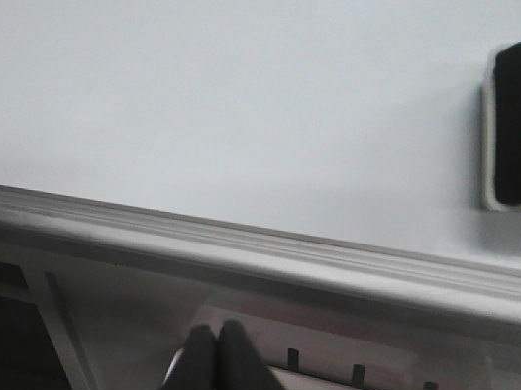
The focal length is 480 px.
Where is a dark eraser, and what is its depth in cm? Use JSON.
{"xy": [514, 123], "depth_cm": 16.7}
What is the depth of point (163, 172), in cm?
22.7
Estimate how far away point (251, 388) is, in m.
0.08
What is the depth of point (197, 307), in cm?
27.8
